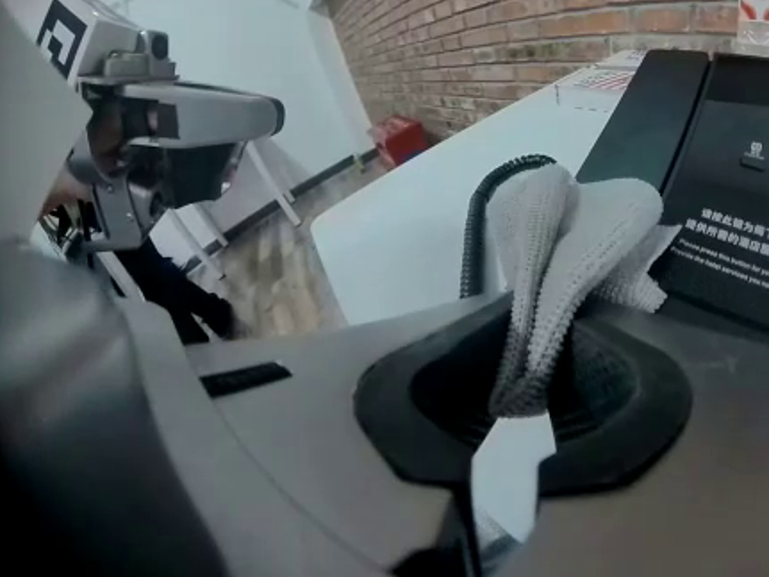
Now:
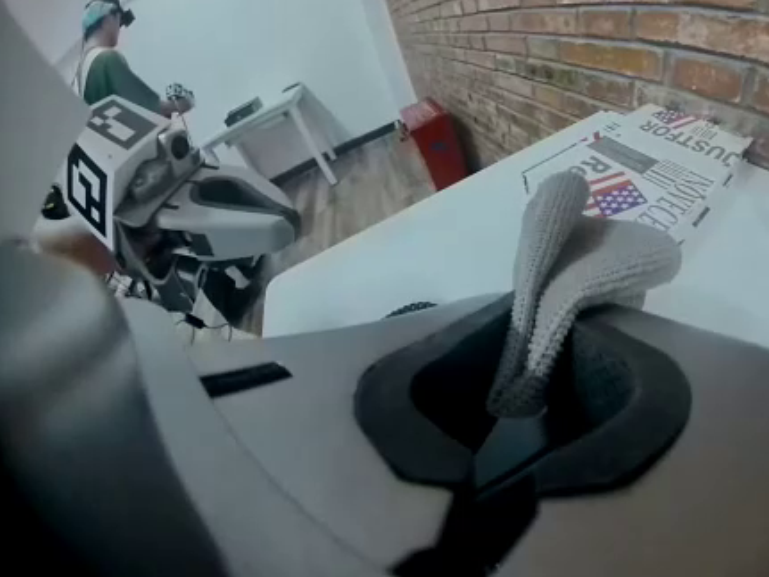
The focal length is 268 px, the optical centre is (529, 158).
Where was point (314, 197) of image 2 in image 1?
[279, 240]
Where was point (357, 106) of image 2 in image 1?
[312, 142]
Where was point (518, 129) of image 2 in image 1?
hidden
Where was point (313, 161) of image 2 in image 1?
[274, 204]
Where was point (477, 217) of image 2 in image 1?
[526, 123]
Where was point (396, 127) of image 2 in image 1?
[356, 160]
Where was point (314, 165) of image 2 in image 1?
[276, 207]
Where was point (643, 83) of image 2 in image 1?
[615, 36]
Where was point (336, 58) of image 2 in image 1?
[287, 93]
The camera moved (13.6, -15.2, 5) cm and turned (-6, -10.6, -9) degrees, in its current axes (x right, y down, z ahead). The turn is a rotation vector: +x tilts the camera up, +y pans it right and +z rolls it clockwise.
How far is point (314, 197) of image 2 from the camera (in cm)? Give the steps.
In image 1: (279, 240)
Lens distortion: too large to triangulate
Estimated depth ≈ 179.9 cm
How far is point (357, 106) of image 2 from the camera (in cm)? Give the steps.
In image 1: (312, 142)
Lens distortion: too large to triangulate
Estimated depth ≈ 225.6 cm
